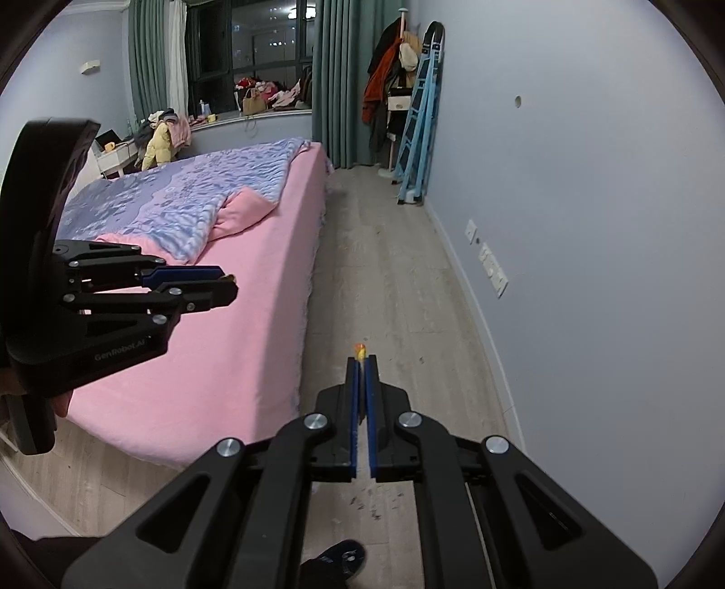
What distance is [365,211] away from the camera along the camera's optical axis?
5.987 feet

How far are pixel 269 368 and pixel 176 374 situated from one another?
0.207m

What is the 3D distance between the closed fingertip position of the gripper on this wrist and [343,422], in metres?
0.047

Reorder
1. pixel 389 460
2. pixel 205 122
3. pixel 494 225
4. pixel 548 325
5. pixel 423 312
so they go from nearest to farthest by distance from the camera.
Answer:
pixel 389 460, pixel 548 325, pixel 494 225, pixel 423 312, pixel 205 122

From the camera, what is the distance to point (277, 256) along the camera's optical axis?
2.444 feet

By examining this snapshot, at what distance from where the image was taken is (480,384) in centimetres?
96.8

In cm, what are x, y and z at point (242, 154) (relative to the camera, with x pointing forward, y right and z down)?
(137.7, -70.0, -86.3)

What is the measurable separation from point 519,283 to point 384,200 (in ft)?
4.515

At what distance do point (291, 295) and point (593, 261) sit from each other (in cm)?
84.6

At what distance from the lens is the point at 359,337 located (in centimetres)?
111.4

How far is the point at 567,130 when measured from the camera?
486 mm

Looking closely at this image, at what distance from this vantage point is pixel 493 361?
985 mm

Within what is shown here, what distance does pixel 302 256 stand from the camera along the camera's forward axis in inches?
39.67

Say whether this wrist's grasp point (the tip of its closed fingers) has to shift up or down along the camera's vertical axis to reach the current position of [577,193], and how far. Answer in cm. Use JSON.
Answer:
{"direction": "up", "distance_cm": 31.1}

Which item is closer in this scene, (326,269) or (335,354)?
(335,354)

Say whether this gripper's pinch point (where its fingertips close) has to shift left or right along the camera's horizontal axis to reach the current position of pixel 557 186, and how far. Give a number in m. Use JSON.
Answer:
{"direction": "right", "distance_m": 0.561}

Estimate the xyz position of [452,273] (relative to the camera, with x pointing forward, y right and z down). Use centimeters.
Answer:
(141.1, 49.3, -13.5)

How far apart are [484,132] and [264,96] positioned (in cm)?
242.1

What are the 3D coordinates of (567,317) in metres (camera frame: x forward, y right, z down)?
(0.581, 0.553, 0.050)

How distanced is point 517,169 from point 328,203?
4.520 feet

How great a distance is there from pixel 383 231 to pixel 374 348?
0.849 m

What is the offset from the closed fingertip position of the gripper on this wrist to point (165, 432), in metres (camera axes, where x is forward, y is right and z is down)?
(0.237, -0.356, 0.208)

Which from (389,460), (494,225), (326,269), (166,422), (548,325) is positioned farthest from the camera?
(326,269)

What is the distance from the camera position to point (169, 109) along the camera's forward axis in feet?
4.904

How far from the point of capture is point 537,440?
63.0cm

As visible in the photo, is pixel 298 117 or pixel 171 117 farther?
pixel 298 117

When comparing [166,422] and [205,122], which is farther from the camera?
[205,122]
